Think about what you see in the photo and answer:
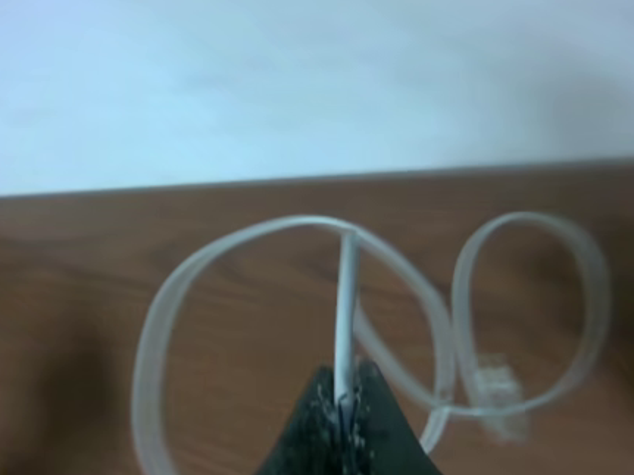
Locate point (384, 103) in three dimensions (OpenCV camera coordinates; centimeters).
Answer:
(6.0, -11.7, 41.7)

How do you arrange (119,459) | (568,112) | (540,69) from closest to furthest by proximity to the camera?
(540,69)
(568,112)
(119,459)

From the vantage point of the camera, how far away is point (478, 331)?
37.0 centimetres

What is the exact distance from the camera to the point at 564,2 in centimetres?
30.9

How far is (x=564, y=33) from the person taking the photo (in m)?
0.326

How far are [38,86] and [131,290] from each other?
0.235 metres

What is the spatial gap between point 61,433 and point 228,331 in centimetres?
19.1

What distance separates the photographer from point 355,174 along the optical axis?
1.655ft

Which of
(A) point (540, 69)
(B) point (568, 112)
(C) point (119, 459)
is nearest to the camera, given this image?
(A) point (540, 69)

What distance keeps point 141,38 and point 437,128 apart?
0.272 metres

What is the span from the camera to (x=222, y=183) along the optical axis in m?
0.574

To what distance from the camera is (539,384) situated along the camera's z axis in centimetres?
33.4

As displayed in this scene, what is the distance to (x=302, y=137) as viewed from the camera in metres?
0.478

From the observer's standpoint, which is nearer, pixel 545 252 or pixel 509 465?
pixel 509 465

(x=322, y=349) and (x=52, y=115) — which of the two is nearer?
(x=322, y=349)

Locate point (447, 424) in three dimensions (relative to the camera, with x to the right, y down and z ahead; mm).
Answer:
(95, 136, 343)

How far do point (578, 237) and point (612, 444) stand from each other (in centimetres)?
15.8

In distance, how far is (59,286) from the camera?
0.580m

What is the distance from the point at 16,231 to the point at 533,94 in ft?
2.205

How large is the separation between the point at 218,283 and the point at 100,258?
0.598 feet

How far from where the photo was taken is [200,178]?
1.911 feet

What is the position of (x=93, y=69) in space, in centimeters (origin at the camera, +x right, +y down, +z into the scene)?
(-21.5, -16.2, 46.6)

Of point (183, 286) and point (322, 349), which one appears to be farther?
point (183, 286)
